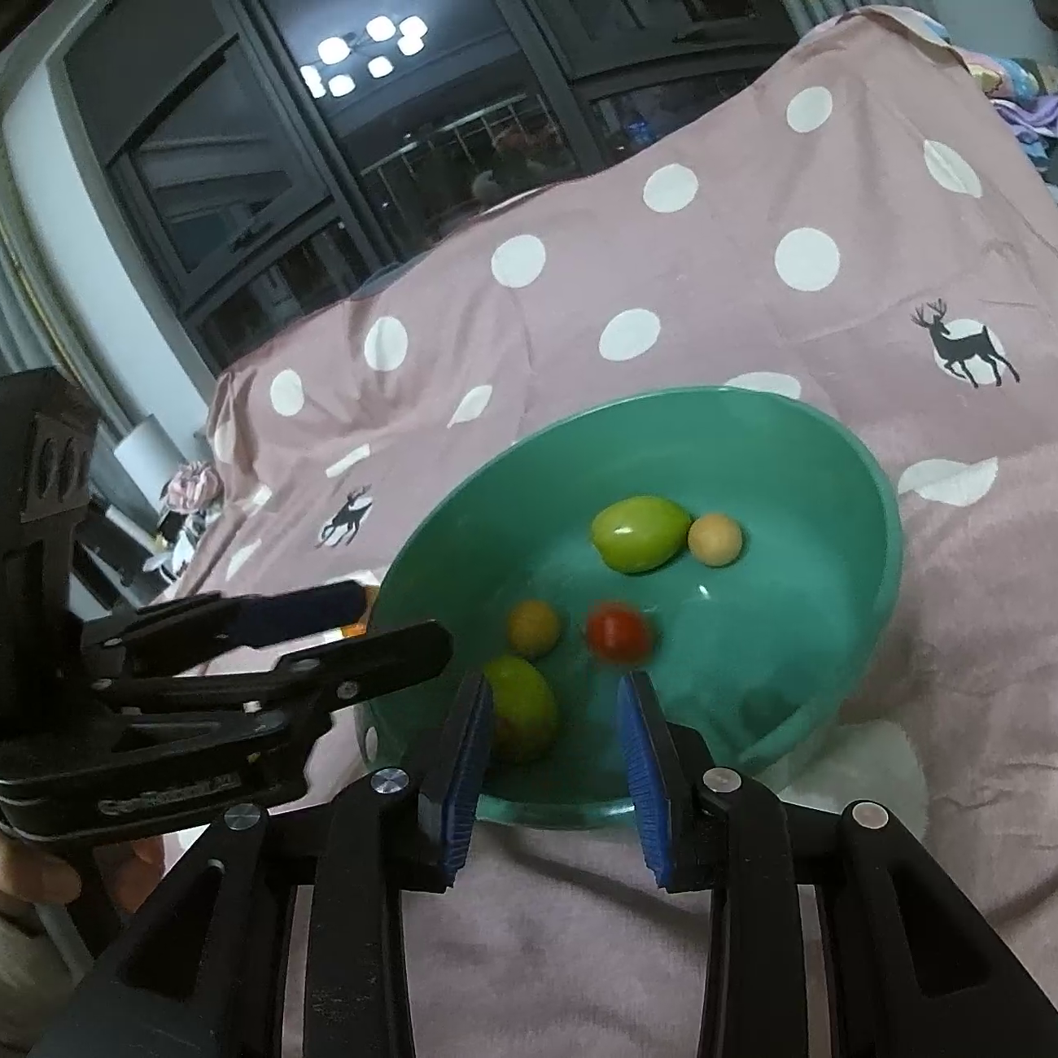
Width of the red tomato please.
About 3.2 cm
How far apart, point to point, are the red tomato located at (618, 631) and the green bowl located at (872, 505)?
About 11.8 cm
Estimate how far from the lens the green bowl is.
About 14.4 cm
